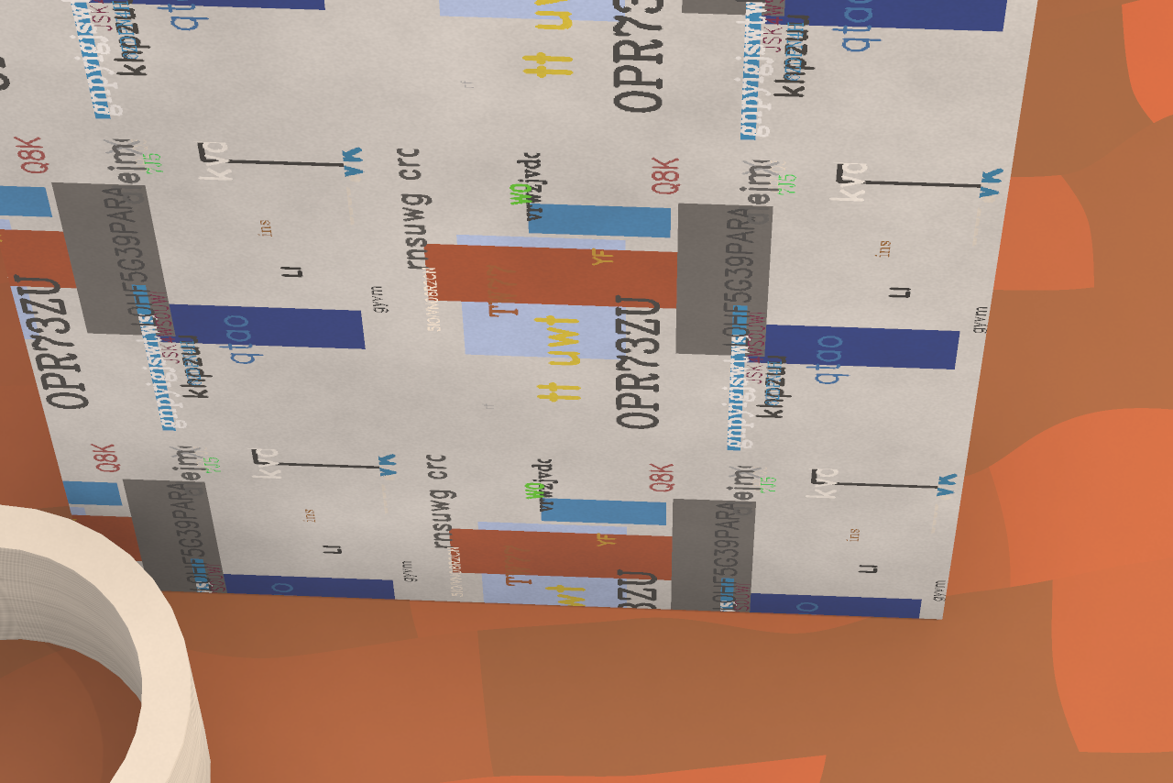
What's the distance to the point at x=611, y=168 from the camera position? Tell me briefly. Somewhere near 768 mm.
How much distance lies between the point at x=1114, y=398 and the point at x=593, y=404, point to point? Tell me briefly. 171 mm
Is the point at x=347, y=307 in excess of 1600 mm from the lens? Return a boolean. false
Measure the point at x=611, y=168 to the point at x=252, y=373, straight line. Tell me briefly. Around 116 mm, point to point.
